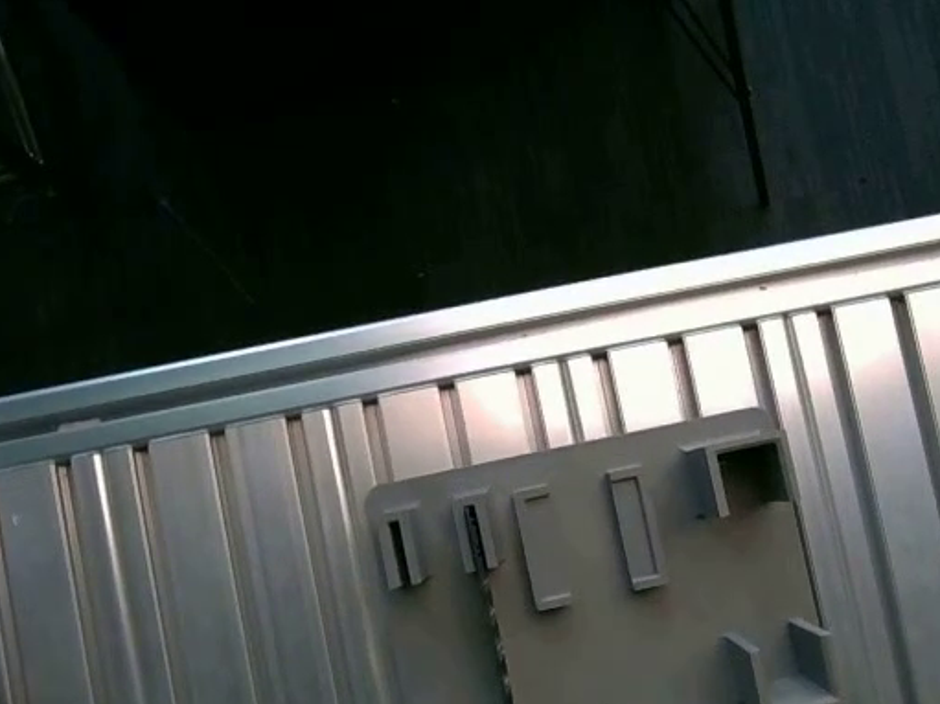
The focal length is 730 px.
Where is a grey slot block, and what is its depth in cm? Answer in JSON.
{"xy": [642, 550], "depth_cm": 35.3}
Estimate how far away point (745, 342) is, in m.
0.381
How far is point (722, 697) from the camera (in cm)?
35.9
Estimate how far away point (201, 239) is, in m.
1.217
